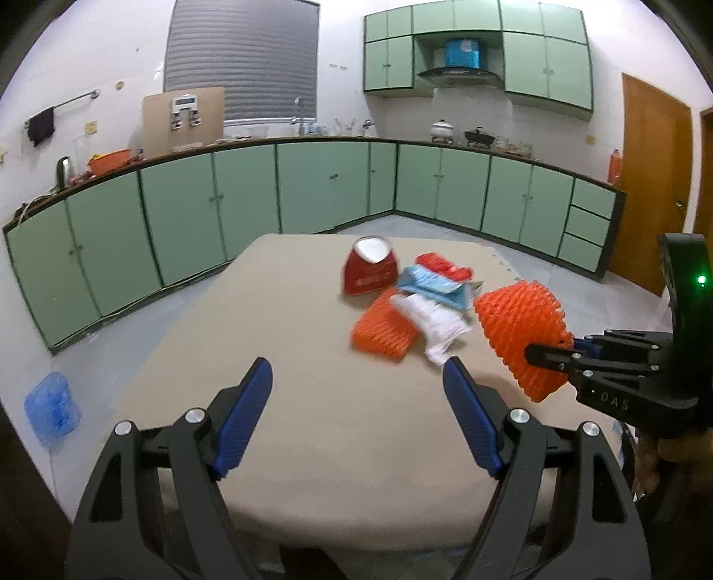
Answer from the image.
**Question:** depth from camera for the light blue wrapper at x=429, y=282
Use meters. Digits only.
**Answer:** 0.38

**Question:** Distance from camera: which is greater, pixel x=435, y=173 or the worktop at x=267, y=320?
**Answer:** pixel x=435, y=173

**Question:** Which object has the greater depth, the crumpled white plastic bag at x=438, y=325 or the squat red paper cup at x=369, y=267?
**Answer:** squat red paper cup

